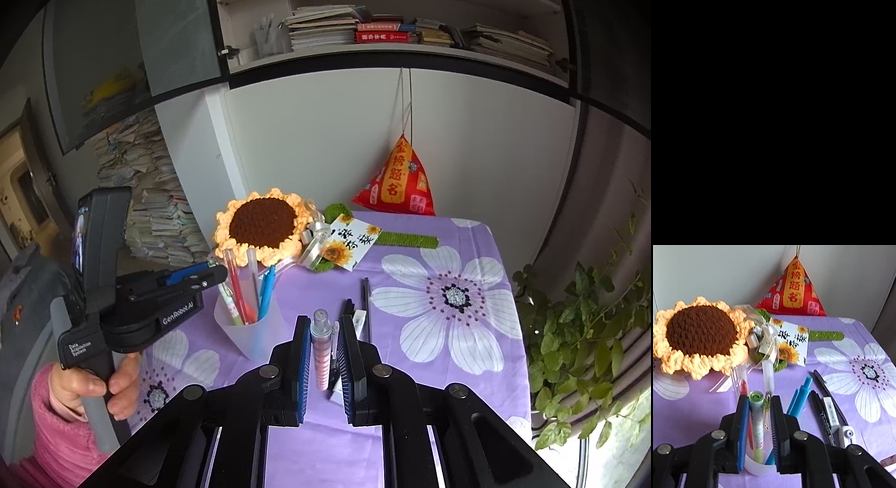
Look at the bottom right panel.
How much farther into the scene does the crocheted sunflower at x=700, y=335 lie than the green-capped pen at x=755, y=419? 14.6cm.
how much further is the red pyramid pouch at x=794, y=290 than the card at x=794, y=344 from the cam 14.1cm.
The crocheted sunflower at x=700, y=335 and pixel x=735, y=272: distance? 36.7cm.
Need depth of the white pen at x=832, y=413 from the camera. 27.4cm.
Please determine how far apart the white pen at x=832, y=413 and the green-capped pen at x=755, y=419 are. 18.9cm.
Quick one: pixel x=735, y=272 nearer the lens than pixel x=832, y=390? No.
If I'm looking through this camera, how far away is pixel x=748, y=475? 20.1cm.
Ranking pixel x=712, y=388 and pixel x=769, y=380 by distance from the camera, which comes out farther? Pixel x=712, y=388.
